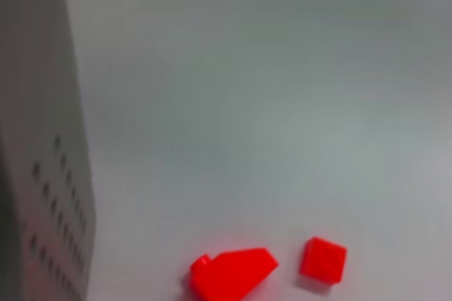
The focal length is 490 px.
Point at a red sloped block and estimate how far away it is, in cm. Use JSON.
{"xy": [222, 280], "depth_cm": 19.8}
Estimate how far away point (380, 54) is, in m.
0.276
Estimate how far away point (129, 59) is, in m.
0.249
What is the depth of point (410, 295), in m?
0.221
